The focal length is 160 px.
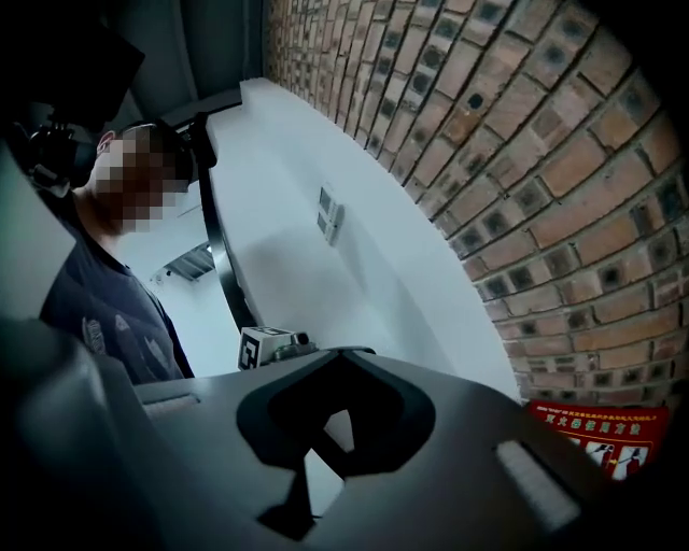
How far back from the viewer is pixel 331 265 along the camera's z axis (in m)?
0.501

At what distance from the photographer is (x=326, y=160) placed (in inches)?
16.71

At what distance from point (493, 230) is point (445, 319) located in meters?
0.214

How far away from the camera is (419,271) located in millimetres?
347

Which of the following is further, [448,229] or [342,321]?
[342,321]

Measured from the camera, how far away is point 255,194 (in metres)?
0.528

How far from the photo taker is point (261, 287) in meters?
0.447

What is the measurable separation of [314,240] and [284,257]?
0.111 m

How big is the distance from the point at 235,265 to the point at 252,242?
9.0 centimetres

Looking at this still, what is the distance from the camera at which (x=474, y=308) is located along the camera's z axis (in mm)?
331

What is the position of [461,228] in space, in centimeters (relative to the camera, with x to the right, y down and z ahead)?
(26.2, -9.9, 31.2)

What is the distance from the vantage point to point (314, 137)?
0.462 meters

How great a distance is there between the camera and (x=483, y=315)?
0.327 m

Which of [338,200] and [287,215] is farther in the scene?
[287,215]

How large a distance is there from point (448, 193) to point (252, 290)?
1.853 ft

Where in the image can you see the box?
(602, 434)

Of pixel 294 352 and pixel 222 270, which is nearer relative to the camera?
pixel 294 352

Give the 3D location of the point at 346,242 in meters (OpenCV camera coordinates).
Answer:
(0.004, -0.084, 0.444)
